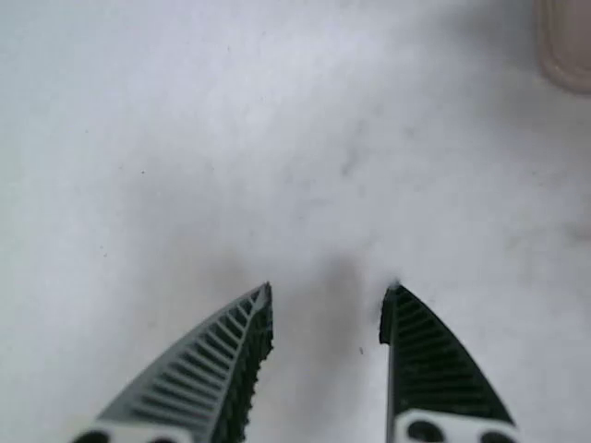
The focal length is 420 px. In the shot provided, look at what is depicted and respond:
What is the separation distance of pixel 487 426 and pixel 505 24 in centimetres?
13.2

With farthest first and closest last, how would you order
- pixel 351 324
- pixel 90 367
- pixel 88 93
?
1. pixel 88 93
2. pixel 90 367
3. pixel 351 324

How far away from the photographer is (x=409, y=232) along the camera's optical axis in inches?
5.48

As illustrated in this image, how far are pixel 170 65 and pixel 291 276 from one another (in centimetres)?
11.3

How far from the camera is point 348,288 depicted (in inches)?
5.55

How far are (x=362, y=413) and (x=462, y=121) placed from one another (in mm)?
101

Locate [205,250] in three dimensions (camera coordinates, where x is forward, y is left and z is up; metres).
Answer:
(0.162, 0.035, -0.012)

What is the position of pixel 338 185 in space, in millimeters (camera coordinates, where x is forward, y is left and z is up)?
(151, -16, 13)

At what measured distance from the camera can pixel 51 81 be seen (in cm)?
21.3

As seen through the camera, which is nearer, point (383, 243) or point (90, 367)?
point (383, 243)

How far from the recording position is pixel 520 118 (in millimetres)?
136

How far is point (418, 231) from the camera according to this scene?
0.14 metres

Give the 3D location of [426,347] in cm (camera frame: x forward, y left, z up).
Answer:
(9.1, -2.9, -2.8)

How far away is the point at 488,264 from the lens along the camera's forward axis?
12.9 cm

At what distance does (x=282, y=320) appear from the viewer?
14.6 centimetres

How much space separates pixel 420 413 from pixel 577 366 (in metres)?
0.07

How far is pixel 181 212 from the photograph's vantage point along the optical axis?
17.0 cm

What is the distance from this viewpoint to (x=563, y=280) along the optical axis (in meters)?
0.12

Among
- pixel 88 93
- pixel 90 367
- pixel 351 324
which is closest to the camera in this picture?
pixel 351 324

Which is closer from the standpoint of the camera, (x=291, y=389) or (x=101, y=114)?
(x=291, y=389)

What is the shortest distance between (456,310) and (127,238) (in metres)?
0.13

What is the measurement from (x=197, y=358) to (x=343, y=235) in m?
0.07

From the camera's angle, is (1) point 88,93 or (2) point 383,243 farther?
(1) point 88,93
